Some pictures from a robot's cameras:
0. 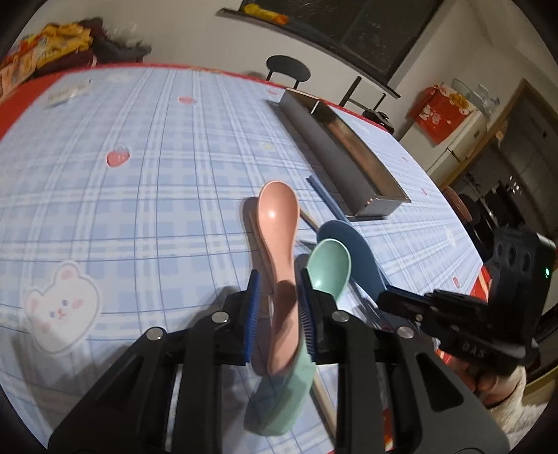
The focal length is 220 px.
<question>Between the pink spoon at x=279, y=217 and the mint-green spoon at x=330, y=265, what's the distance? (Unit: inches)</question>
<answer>about 2.2 inches</answer>
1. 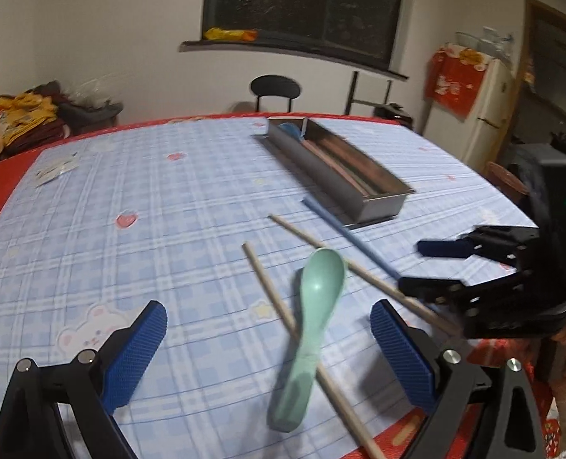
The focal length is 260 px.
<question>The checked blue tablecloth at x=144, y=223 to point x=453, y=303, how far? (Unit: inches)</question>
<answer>about 11.3 inches</answer>
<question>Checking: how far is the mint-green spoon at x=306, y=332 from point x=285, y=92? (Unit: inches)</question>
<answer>about 47.1 inches</answer>
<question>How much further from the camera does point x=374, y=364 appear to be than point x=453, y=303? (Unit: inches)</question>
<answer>about 0.8 inches</answer>
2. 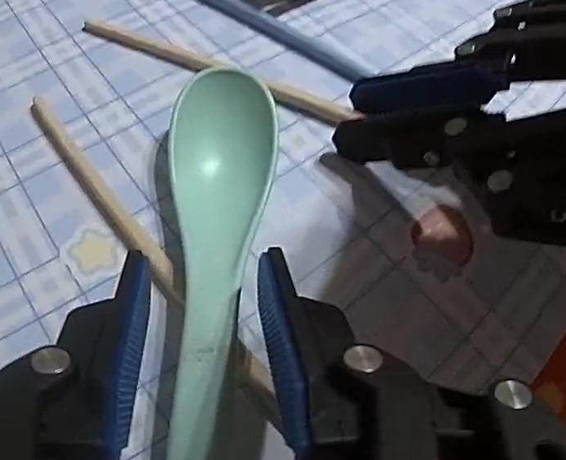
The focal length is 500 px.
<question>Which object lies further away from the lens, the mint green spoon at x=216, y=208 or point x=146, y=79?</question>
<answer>point x=146, y=79</answer>
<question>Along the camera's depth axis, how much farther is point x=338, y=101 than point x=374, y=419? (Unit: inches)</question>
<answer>about 5.2 inches</answer>
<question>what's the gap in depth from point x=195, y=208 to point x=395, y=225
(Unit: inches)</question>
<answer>about 0.9 inches</answer>
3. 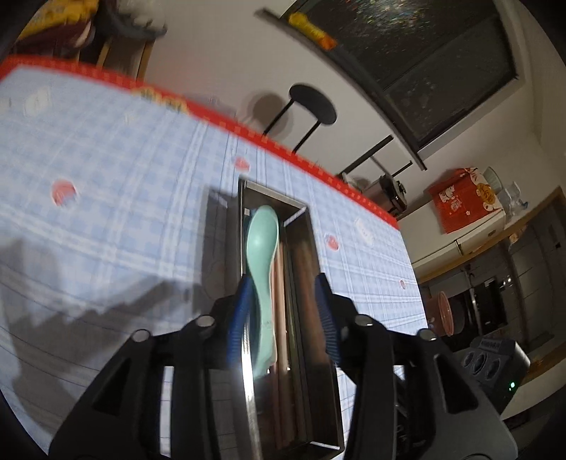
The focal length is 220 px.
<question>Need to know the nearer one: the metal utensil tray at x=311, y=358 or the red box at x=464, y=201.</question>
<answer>the metal utensil tray</answer>
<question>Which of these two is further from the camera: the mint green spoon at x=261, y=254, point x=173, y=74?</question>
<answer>point x=173, y=74</answer>
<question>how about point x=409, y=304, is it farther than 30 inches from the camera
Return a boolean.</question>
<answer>false</answer>
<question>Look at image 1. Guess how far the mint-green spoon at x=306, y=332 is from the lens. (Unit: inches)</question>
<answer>about 6.4 inches</answer>
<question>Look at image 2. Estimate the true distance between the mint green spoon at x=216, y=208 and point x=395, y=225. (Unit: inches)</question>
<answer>about 2.5 inches</answer>
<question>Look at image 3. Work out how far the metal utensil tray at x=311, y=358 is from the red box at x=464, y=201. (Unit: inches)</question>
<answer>about 73.0 inches</answer>
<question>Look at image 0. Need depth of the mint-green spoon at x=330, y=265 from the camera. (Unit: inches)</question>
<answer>about 6.3 inches</answer>
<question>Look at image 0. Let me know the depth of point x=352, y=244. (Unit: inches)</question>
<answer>about 6.7 inches</answer>
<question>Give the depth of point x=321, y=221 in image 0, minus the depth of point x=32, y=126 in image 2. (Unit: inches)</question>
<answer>1.5 inches</answer>
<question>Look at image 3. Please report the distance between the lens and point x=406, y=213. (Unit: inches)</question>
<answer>about 72.2 inches</answer>
